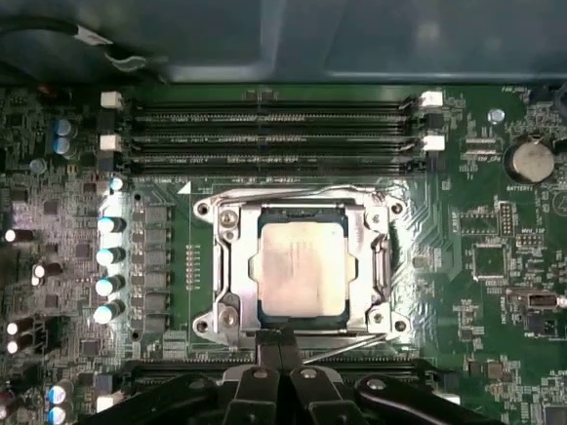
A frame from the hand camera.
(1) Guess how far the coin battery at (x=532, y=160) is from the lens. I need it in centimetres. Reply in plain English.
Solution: From where the picture was taken, the coin battery at (x=532, y=160) is about 18.5 centimetres away.
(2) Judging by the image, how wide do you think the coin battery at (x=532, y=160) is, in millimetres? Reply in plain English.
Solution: In reality, the coin battery at (x=532, y=160) is 22 millimetres wide.
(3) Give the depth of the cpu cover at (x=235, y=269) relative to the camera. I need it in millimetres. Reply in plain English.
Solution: Measured from the camera, the cpu cover at (x=235, y=269) is 180 millimetres away.
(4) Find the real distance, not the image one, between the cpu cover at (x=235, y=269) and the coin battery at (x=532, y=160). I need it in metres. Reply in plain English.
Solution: The direct distance between the cpu cover at (x=235, y=269) and the coin battery at (x=532, y=160) works out to 0.152 metres.
